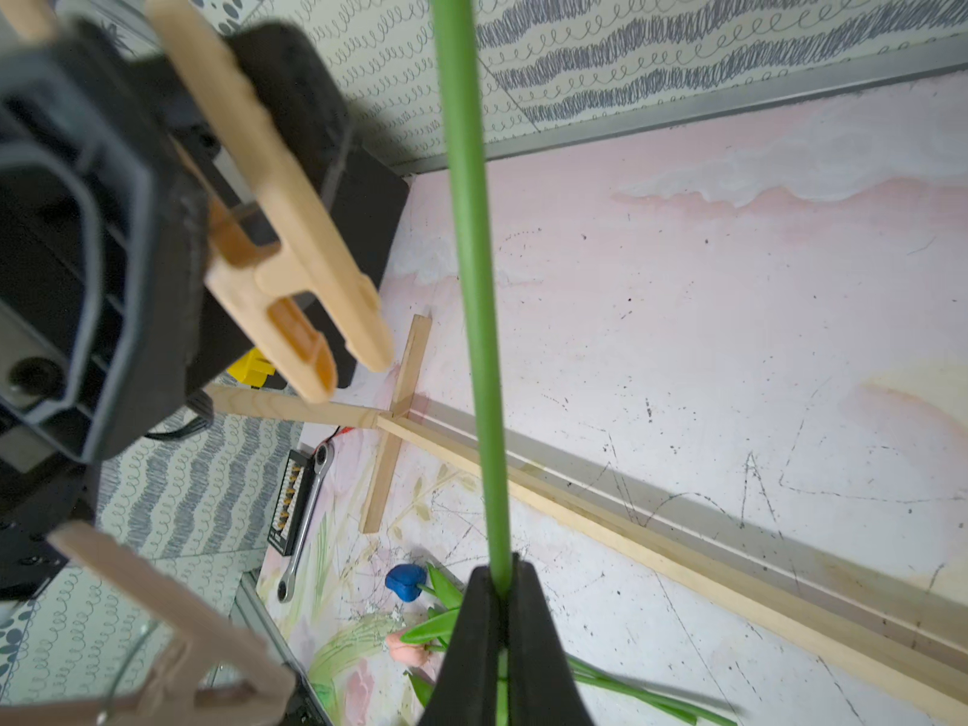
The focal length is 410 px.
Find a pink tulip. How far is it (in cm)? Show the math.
Location: (408, 654)
Opposite edges: (387, 636), (424, 664)
Apparent size = sqrt((424 - 387)**2 + (664 - 636)**2) = 46 px
Actual size ~ 4.6 cm
Distance = focal length * actual size / apparent size = 410 * 4.6 / 46 = 41.0 cm
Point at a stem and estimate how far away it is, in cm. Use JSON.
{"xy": [456, 51], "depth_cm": 4.3}
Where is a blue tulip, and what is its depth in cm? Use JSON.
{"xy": [408, 576], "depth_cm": 44.3}
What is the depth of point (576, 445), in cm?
38.1
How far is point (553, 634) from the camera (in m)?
0.071
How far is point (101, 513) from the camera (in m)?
0.573
